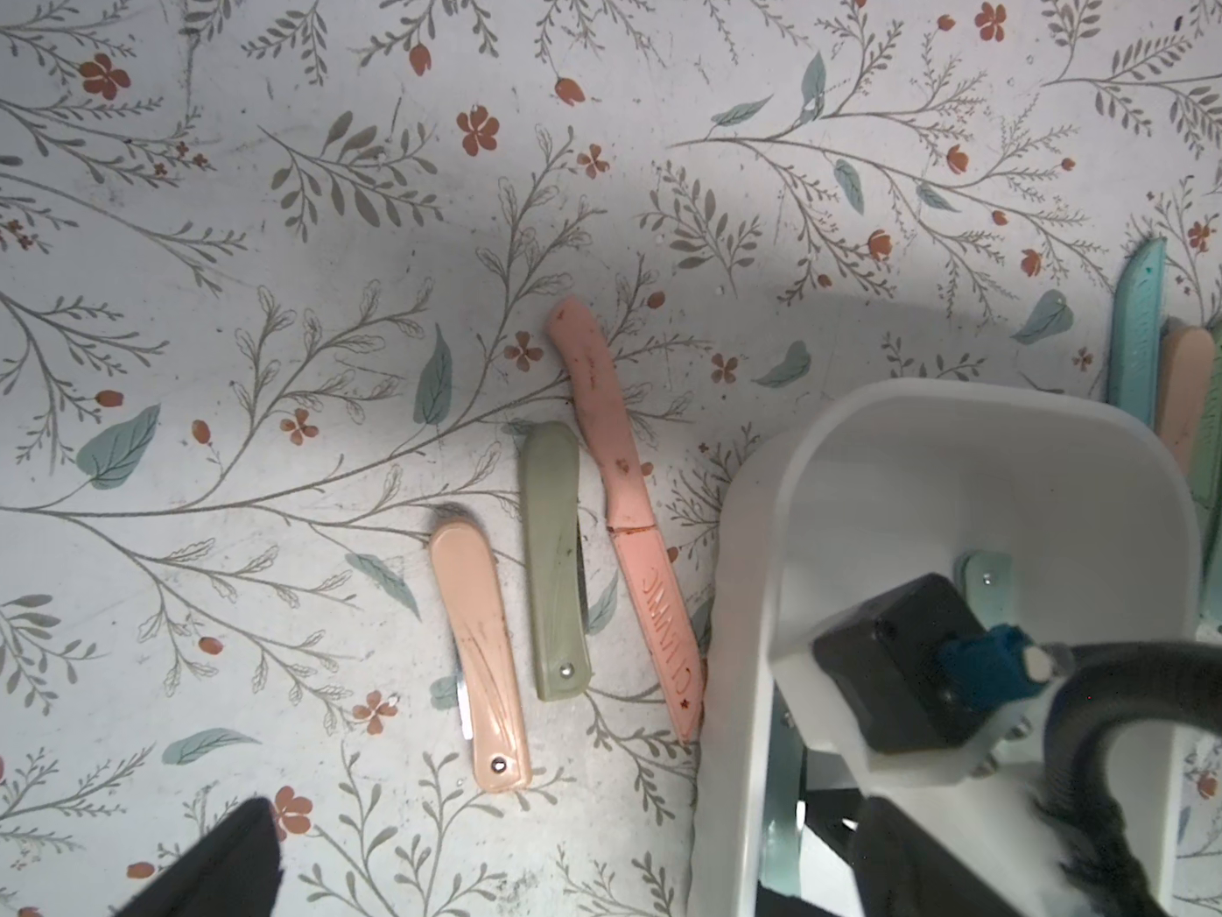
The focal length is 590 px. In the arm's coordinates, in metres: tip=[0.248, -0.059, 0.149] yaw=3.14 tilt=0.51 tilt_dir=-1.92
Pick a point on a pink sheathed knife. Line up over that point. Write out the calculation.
Pink sheathed knife: pixel (600, 408)
Going straight down, the gripper lands at: (498, 639)
Error right in the picture ≈ 0.040 m
Error up in the picture ≈ 0.082 m
Picture right, in the arm's axes = (cos(yaw), sin(yaw)) = (cos(3.14), sin(3.14)) = (-1.000, 0.002)
Picture up, in the arm's axes = (-sin(yaw), cos(yaw)) = (-0.002, -1.000)
Move = error right * picture right + error up * picture up = 0.040 * (-1.000, 0.002) + 0.082 * (-0.002, -1.000) = (-0.040, -0.082) m
New position = tip + move = (0.248, -0.059) + (-0.040, -0.082) = (0.208, -0.141) m
Length of the move = sqrt((-0.040)^2 + (-0.082)^2) = 0.091 m
Lined up to begin with (within 0.02 m)? 0.091 >= 0.02, so no
